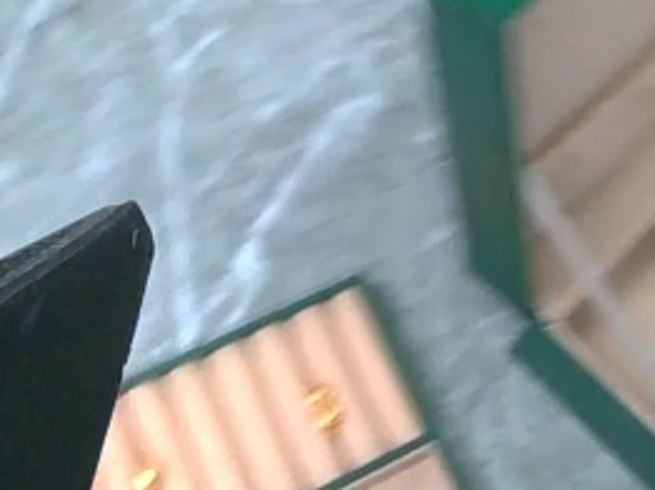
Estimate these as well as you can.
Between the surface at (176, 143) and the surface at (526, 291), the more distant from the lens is the surface at (176, 143).
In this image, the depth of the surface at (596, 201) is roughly 35.0 cm.
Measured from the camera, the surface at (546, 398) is 39.4 cm away.
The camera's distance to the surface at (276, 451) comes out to 37.4 cm.
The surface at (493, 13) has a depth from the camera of 19.8 cm.
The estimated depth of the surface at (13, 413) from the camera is 11.5 cm.
